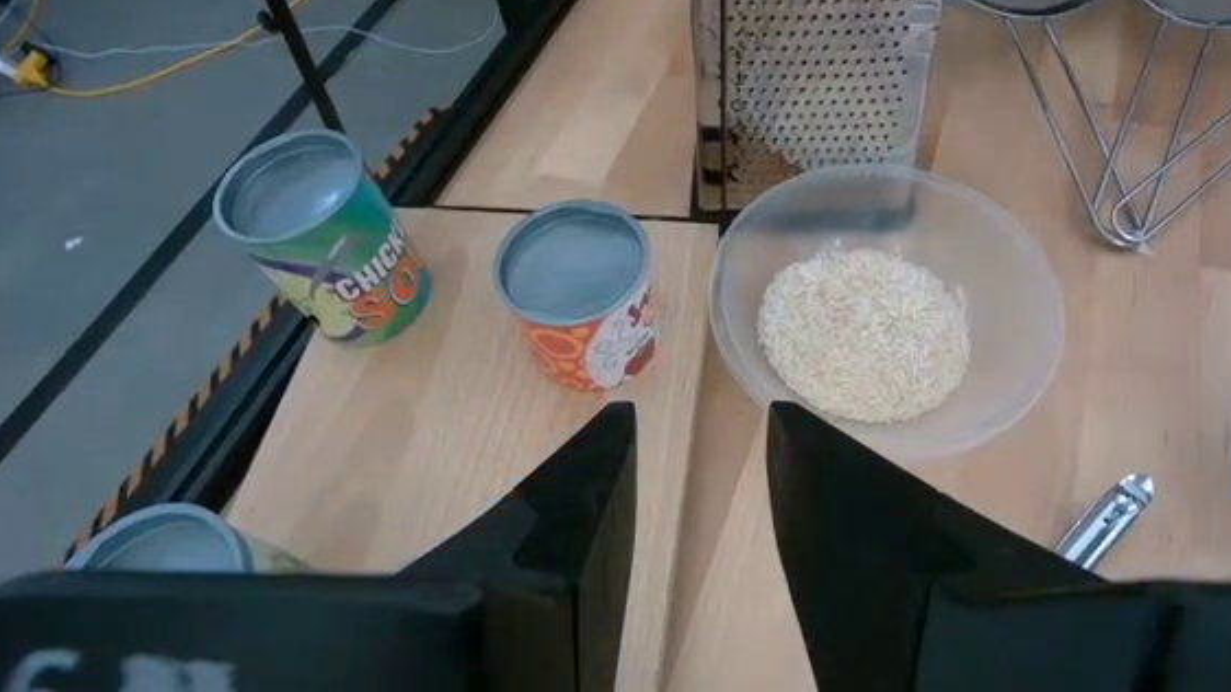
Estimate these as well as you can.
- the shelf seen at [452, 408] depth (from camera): 32.5 cm
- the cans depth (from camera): 29.0 cm
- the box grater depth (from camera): 32.6 cm
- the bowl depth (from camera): 36.1 cm
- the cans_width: 5.9 cm
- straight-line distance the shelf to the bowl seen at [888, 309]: 22.1 cm
